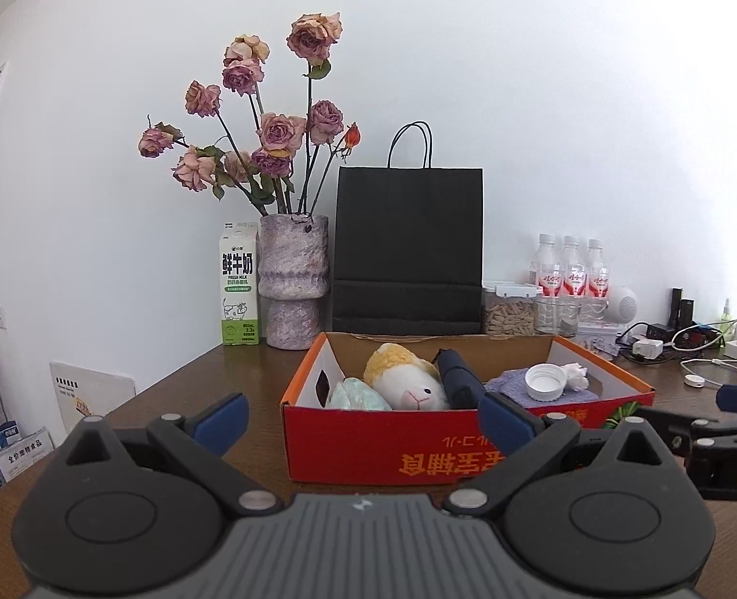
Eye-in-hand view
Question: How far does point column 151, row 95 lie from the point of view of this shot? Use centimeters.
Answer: 69.5 cm.

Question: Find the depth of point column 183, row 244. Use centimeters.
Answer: 74.0 cm.

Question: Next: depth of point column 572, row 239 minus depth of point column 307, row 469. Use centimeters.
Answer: 39.6 cm.

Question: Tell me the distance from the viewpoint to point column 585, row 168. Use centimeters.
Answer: 65.2 cm.

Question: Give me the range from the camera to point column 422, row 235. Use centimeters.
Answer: 59.5 cm.

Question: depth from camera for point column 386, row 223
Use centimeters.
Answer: 60.1 cm.

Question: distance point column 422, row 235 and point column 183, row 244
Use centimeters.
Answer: 53.2 cm.

